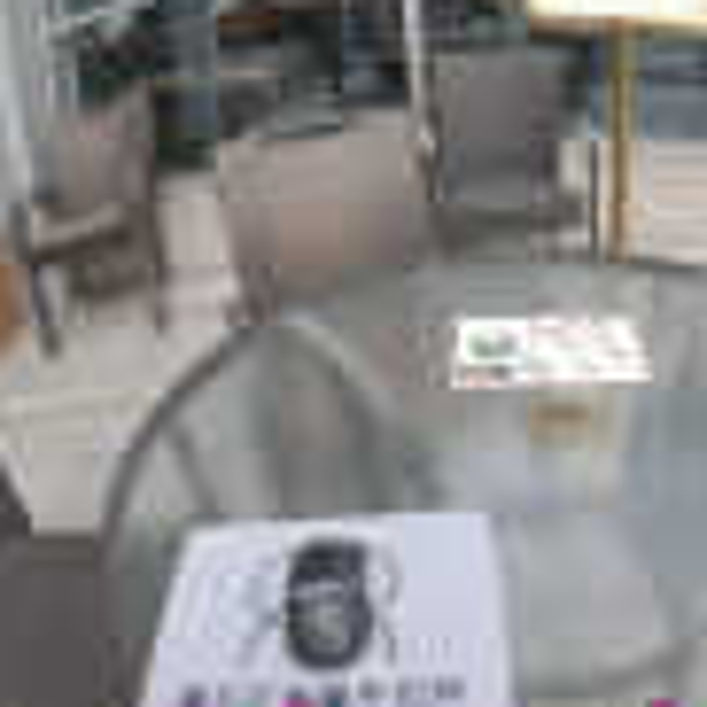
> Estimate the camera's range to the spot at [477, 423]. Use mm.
668 millimetres.
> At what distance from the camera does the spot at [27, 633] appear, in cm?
93.4 centimetres, roughly.
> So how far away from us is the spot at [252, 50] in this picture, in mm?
That's 3357 millimetres.
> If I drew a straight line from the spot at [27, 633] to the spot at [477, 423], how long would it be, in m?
They're about 0.799 metres apart.
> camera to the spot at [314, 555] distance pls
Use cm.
Roughly 51.0 centimetres from the viewpoint.
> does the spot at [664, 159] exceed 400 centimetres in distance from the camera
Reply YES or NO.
NO
